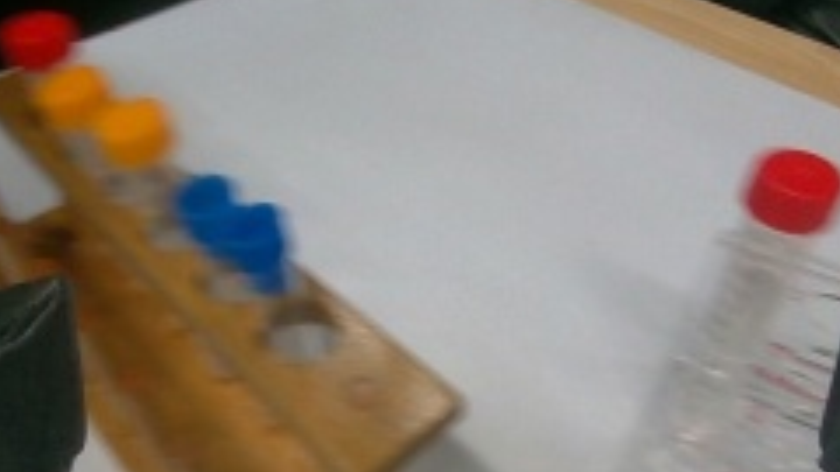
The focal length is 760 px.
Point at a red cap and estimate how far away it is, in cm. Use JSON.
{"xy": [792, 190], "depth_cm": 17.5}
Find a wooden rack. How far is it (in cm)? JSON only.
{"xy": [264, 442], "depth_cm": 26.2}
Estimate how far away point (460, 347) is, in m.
0.31
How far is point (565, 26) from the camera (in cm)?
48.9
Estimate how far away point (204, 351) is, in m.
0.29
